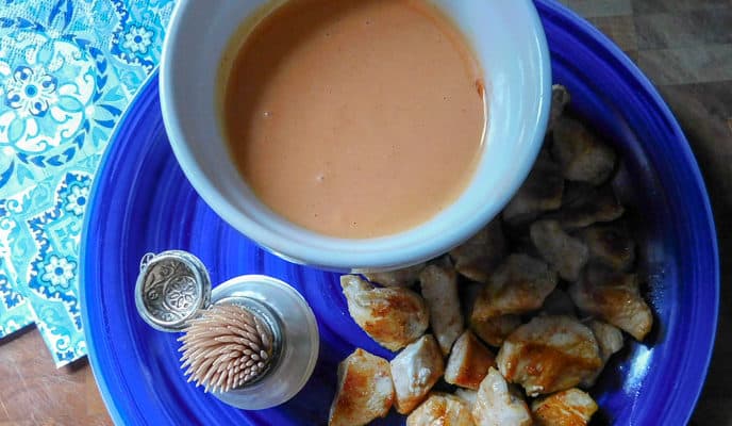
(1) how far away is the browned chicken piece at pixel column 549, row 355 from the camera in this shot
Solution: 42.1 centimeters
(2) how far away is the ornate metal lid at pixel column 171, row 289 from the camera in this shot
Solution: 43.6 centimeters
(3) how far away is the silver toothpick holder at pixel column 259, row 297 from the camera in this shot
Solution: 43.3 centimeters
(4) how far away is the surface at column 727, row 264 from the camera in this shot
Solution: 45.4 centimeters
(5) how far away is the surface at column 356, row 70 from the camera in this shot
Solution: 40.2 centimeters
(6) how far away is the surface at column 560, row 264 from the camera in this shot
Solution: 42.6 centimeters
